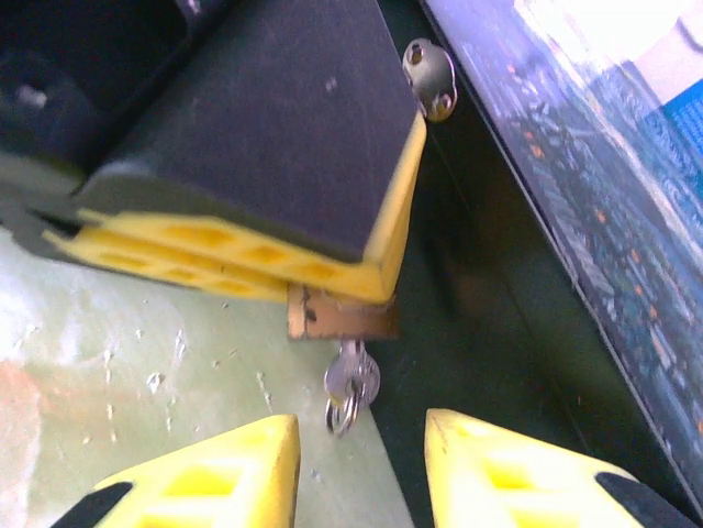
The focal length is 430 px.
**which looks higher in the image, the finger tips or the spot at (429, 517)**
the finger tips

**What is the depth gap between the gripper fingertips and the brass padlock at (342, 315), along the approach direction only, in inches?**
roughly 0.5 inches

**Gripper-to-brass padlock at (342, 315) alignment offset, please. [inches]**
left: 0.2 inches; up: 0.9 inches

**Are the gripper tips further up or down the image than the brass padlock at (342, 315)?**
down

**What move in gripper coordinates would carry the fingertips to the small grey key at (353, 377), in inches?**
left: 0.1 inches; down: 0.9 inches; forward: 1.8 inches

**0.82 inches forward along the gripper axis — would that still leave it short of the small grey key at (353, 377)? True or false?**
true

